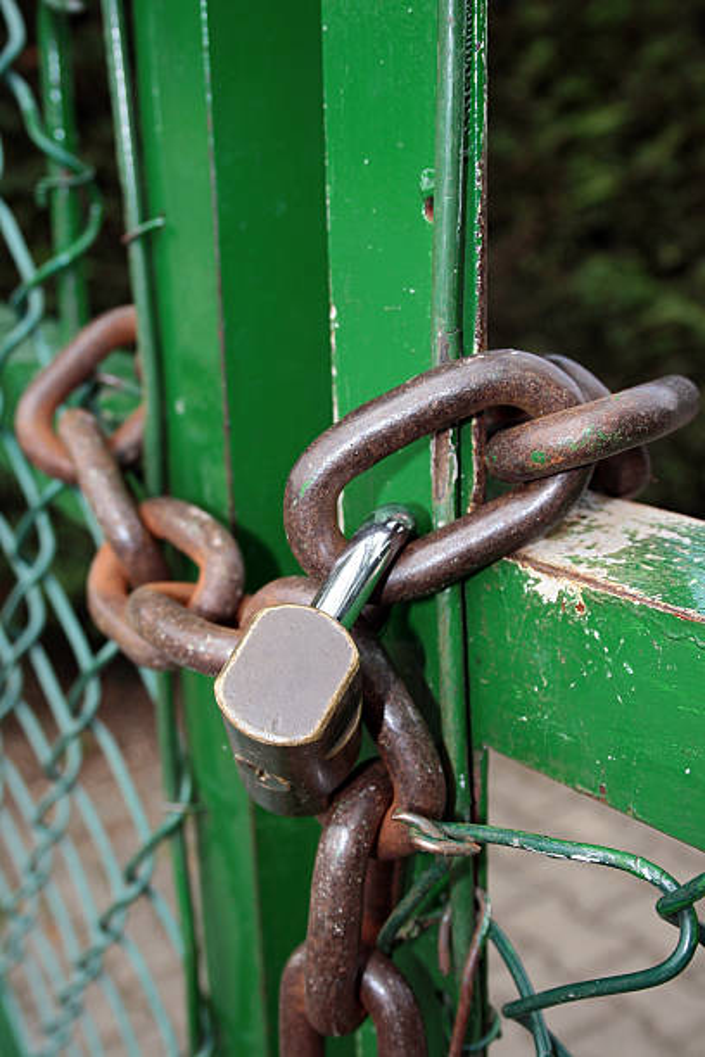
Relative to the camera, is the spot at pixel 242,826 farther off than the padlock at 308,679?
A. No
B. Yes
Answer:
B
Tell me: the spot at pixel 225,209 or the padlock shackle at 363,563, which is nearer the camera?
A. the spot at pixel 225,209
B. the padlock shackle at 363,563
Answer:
B
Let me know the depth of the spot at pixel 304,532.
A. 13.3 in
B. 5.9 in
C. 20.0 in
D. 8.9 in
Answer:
A
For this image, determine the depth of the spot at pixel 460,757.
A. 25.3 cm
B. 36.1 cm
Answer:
B
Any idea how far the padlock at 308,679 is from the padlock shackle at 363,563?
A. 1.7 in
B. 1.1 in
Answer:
B
